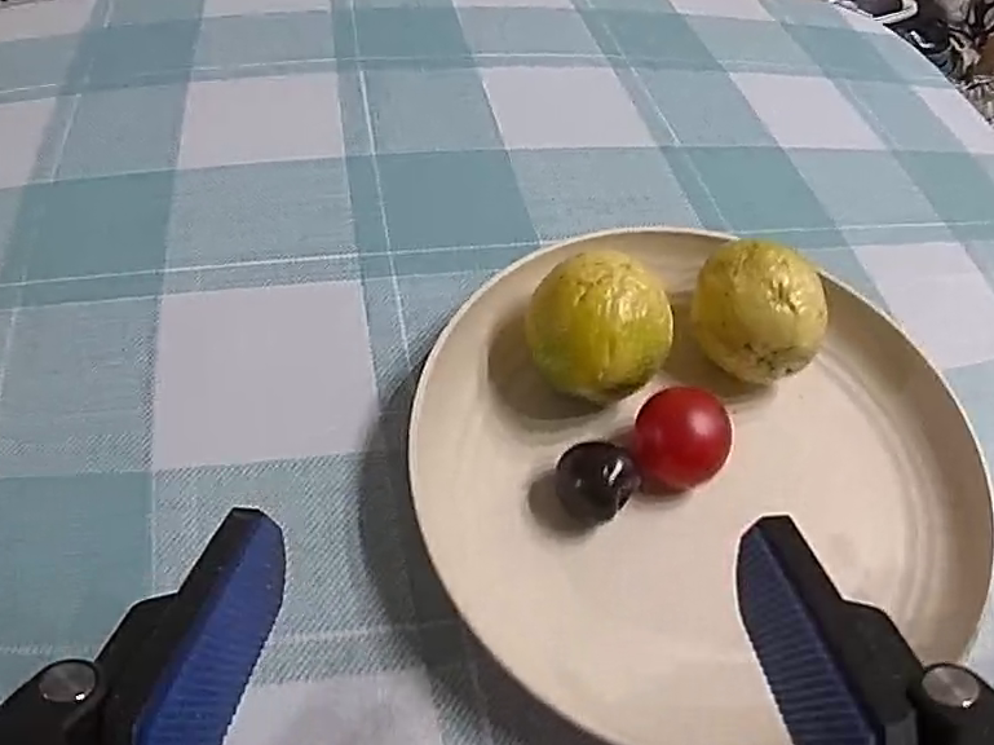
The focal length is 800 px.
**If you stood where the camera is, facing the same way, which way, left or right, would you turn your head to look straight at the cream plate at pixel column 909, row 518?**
right

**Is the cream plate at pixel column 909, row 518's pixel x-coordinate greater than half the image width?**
yes

